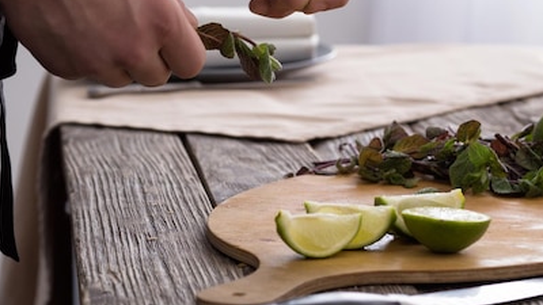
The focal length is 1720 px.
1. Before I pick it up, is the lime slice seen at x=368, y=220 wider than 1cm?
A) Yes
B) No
A)
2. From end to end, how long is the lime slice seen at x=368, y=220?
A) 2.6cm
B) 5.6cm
B)
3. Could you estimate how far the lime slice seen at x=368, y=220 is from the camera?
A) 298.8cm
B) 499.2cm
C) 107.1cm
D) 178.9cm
C)
